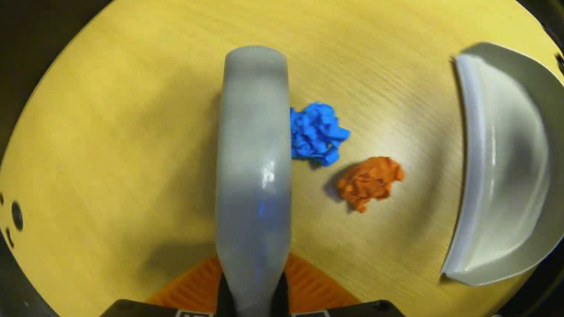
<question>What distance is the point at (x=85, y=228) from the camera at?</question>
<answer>154 millimetres</answer>
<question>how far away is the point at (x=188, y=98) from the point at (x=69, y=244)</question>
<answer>220 millimetres</answer>
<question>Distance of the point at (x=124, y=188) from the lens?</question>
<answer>156 millimetres</answer>
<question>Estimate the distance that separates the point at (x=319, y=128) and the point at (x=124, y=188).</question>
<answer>158 millimetres</answer>
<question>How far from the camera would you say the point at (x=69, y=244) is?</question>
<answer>154 millimetres</answer>
